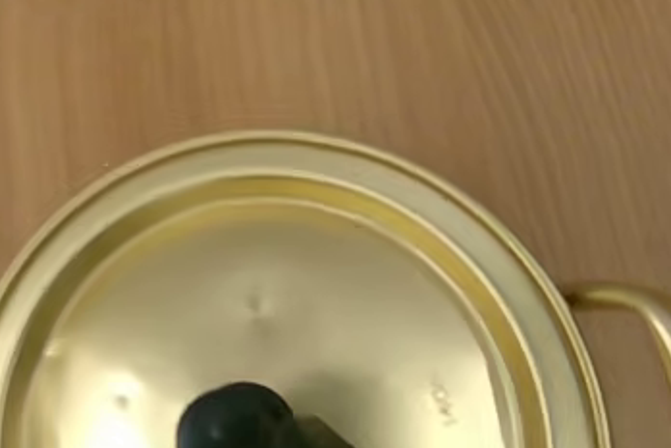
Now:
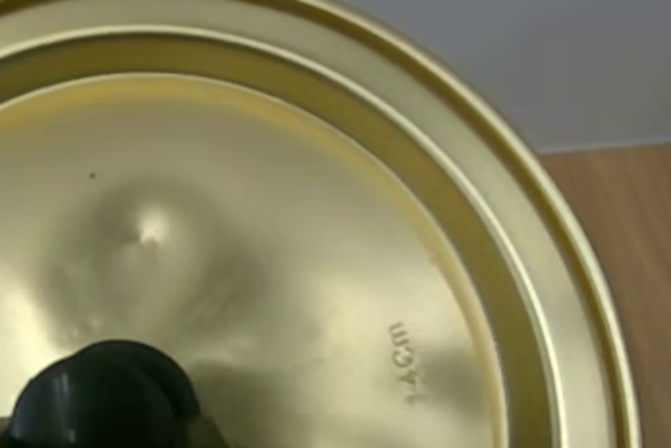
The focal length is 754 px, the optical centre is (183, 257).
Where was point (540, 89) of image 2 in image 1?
out of view
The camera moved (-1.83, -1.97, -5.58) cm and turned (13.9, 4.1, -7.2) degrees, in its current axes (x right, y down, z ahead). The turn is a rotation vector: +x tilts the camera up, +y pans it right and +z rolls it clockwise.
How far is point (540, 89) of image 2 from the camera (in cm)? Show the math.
Same point in image 1: out of view, so can't triangulate
Estimated depth ≈ 32.1 cm
